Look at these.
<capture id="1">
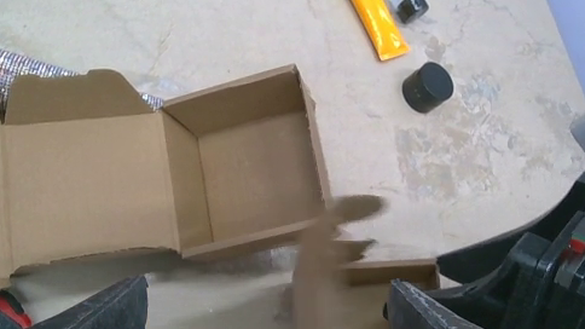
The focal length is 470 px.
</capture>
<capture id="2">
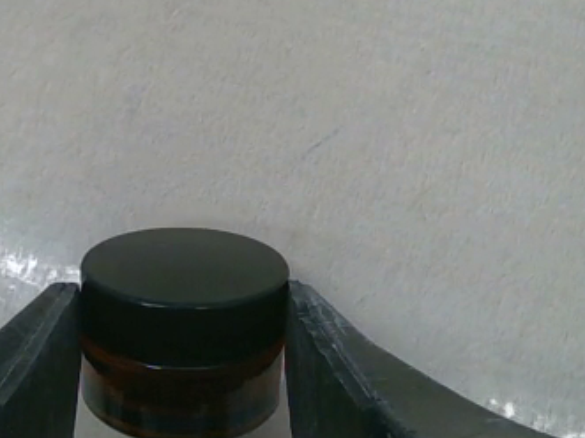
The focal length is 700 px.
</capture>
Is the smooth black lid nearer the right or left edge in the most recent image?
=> Left.
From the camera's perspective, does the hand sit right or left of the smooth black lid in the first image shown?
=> Left.
